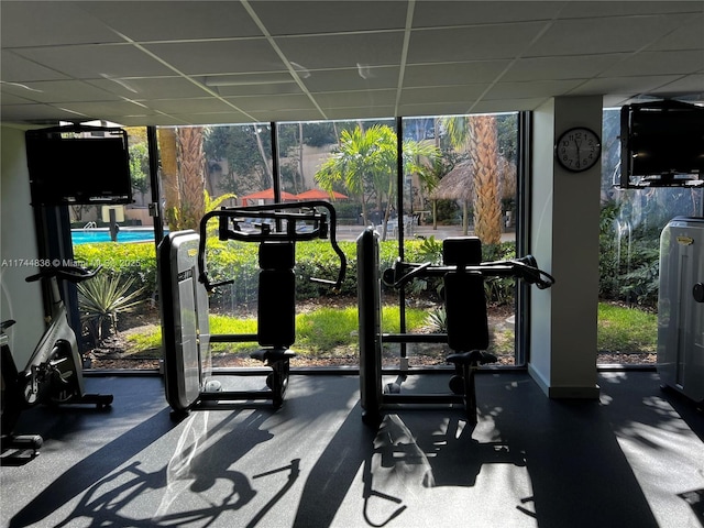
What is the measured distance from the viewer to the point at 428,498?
2.94 meters

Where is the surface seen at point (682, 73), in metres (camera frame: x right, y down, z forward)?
(2.38, -1.37, 3.46)

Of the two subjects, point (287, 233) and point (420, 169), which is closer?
point (287, 233)

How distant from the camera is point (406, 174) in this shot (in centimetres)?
503

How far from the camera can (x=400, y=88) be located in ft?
12.2

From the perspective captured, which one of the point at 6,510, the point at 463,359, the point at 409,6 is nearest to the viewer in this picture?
the point at 409,6

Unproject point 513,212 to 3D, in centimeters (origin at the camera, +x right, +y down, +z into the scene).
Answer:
(169, -54, 504)

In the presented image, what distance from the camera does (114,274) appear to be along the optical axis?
17.5 feet

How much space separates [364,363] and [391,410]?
57 centimetres

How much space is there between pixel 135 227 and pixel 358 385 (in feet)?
9.57

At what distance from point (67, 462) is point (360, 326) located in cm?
235

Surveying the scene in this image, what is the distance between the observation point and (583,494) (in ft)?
9.57

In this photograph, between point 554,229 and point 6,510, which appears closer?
point 6,510

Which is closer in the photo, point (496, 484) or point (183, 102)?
point (496, 484)

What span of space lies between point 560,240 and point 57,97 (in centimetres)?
431

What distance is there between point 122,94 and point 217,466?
2.85m

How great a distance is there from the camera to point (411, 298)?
17.0ft

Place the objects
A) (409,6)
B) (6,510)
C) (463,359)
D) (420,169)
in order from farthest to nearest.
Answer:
(420,169), (463,359), (6,510), (409,6)

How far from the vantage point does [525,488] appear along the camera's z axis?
3.00 metres

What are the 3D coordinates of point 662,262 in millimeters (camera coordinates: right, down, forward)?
(2917, -15, 4516)

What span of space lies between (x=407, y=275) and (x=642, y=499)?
6.86 ft

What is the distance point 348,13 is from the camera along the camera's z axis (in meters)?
2.28

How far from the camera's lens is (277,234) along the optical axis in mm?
4238
